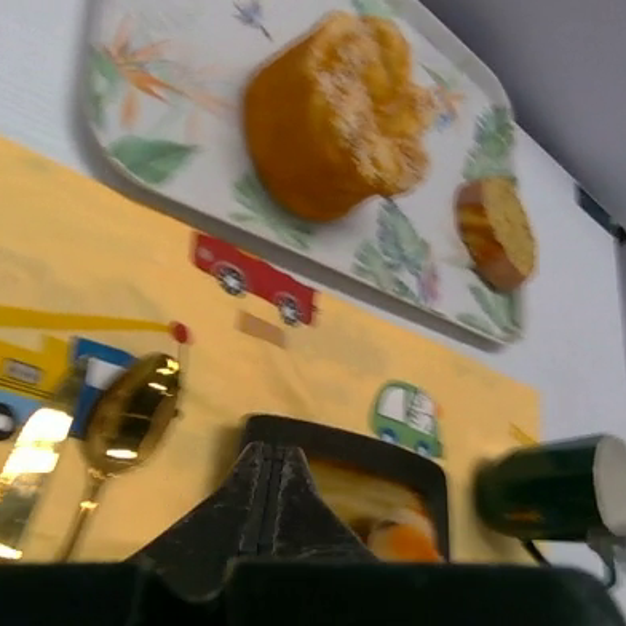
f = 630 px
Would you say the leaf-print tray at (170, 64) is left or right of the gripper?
Left
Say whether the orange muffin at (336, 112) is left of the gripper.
No
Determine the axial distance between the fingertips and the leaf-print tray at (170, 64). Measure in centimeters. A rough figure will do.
32 centimeters
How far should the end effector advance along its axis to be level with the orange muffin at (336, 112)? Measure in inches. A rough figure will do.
11 inches
